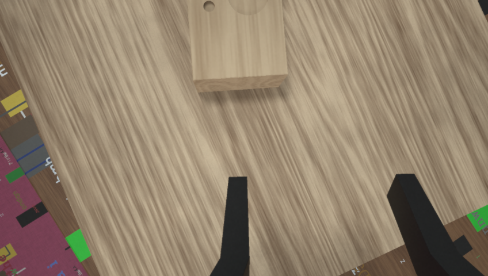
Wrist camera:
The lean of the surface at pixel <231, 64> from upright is 90 degrees.
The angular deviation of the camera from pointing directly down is 4 degrees.
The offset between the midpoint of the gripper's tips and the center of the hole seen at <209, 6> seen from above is 13cm.
